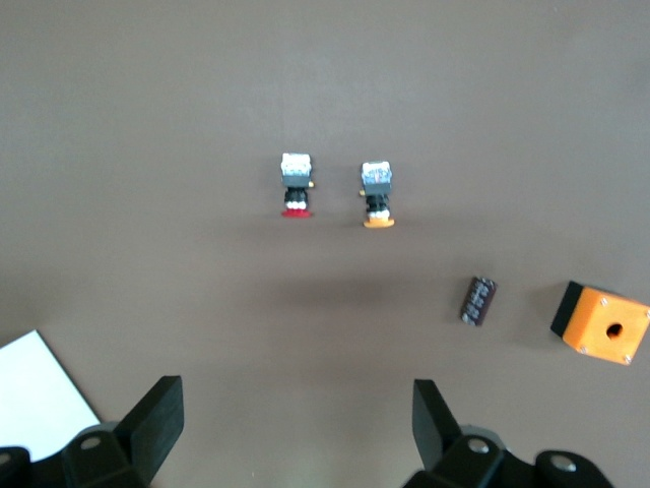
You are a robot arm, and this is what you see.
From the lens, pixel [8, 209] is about 52.5 cm away.
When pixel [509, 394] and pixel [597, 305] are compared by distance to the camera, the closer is pixel [597, 305].
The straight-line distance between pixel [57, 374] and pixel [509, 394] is 66.1 cm.
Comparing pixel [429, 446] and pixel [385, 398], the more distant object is pixel [385, 398].
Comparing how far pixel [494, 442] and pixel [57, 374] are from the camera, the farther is pixel [57, 374].
